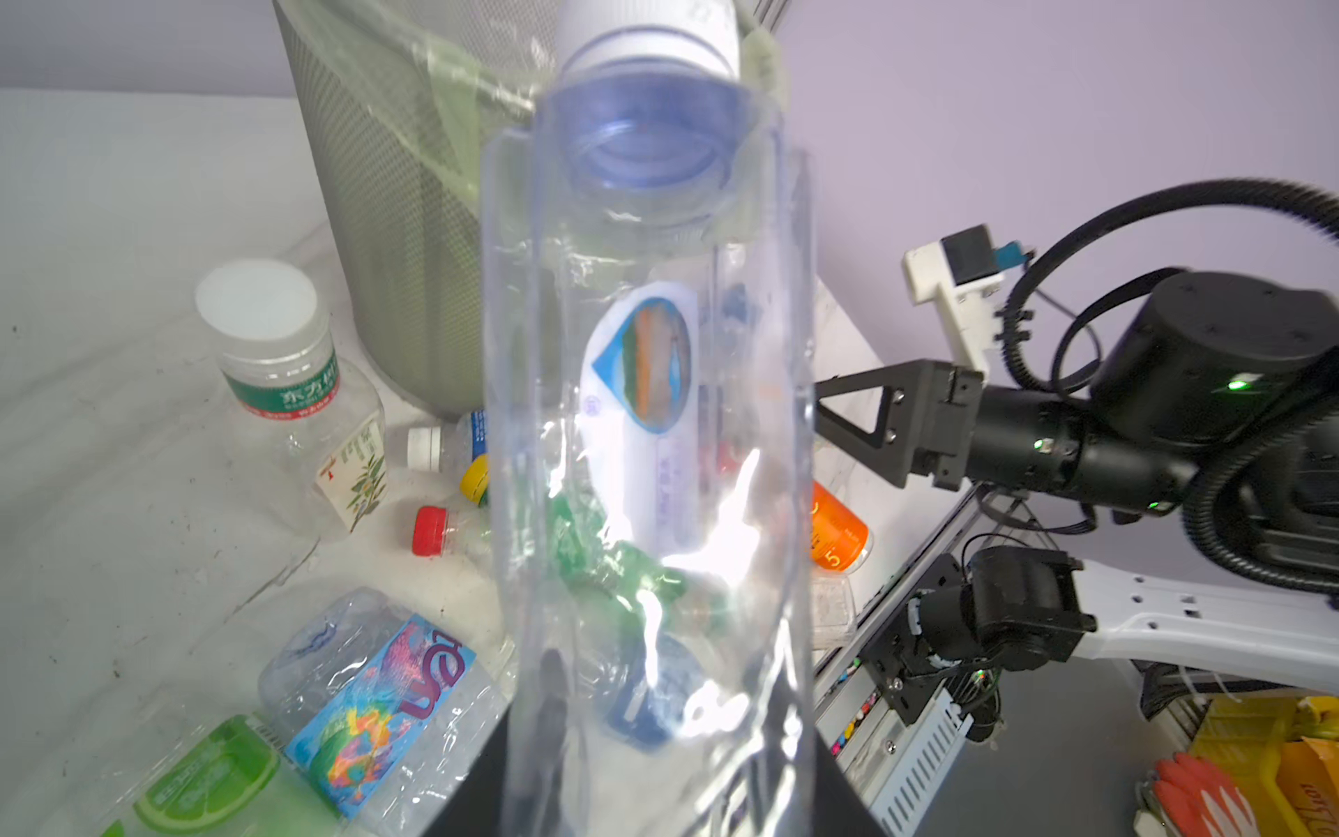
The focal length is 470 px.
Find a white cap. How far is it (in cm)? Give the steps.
Pixel: (258, 303)
Edge pixels: (237, 261), (284, 356)
Apparent size = sqrt((284 - 237)^2 + (356 - 261)^2) = 106 px
True size: about 3.8 cm
Depth = focal length * true size / apparent size = 470 * 3.8 / 106 = 16.8 cm
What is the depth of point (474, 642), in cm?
33.2
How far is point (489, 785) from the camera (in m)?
0.06
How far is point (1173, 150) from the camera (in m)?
0.48
